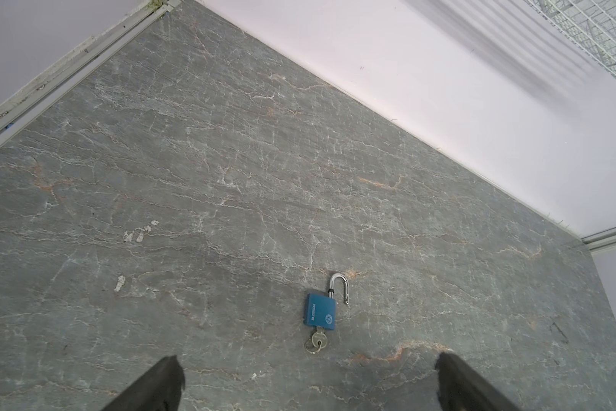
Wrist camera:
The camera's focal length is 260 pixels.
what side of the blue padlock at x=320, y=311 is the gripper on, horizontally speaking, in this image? Left.
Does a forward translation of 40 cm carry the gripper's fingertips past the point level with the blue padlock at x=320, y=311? Yes.
